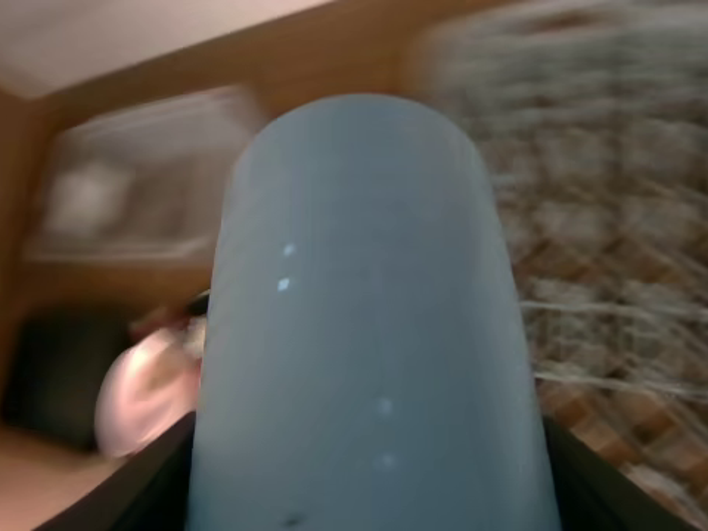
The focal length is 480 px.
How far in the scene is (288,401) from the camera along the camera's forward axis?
0.07 m

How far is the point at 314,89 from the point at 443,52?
0.18 m

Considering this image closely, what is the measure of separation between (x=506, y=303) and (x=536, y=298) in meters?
0.33

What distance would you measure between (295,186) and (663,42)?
40.7 centimetres

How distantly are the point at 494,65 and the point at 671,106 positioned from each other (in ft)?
0.48

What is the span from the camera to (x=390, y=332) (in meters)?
0.07

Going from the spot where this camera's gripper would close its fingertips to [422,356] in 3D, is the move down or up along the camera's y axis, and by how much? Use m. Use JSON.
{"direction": "up", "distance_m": 0.022}

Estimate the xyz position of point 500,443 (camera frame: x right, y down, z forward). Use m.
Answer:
(0.021, 0.026, 0.068)

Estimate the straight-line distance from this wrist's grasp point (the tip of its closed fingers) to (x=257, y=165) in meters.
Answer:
0.06

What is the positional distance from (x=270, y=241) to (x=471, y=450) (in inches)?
1.82

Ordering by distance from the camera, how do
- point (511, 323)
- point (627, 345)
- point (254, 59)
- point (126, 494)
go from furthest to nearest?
point (254, 59) → point (627, 345) → point (511, 323) → point (126, 494)

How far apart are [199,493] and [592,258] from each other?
37.2 cm

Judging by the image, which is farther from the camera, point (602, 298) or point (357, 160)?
point (602, 298)

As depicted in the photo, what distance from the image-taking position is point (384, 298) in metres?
0.07

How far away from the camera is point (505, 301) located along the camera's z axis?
8.4cm

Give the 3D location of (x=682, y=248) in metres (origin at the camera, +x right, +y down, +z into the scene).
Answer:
(0.242, -0.013, 0.343)

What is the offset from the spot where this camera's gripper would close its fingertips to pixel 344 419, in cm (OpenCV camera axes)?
(-0.4, -1.4, -3.0)

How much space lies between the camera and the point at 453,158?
0.09 metres

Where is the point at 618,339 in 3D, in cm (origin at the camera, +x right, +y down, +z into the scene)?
(19.7, 5.5, 34.9)

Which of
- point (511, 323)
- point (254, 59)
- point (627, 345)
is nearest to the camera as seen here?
point (511, 323)

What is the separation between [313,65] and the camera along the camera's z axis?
63.3 cm

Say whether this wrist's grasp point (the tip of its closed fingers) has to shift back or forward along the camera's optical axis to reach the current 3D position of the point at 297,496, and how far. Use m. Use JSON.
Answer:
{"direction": "back", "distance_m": 0.032}

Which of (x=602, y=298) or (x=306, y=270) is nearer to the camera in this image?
(x=306, y=270)

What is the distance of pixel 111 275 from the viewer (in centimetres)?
74.9

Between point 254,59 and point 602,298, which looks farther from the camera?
point 254,59

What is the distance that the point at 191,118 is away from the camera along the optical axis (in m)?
0.68

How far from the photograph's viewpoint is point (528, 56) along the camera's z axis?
0.41 meters
